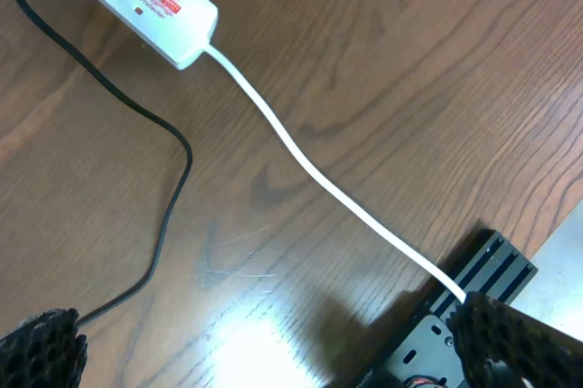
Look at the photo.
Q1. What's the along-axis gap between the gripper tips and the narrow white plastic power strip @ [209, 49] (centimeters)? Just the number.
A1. 30.6

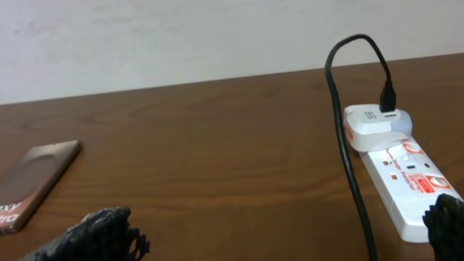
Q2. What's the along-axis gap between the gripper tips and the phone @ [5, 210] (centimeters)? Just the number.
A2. 19.3

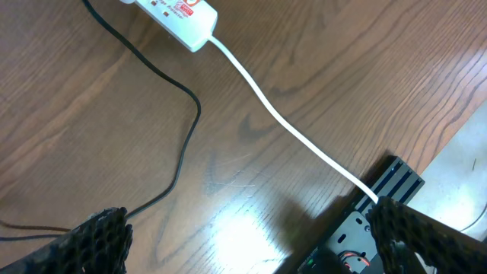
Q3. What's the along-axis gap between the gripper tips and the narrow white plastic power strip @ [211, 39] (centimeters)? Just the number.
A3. 30.6

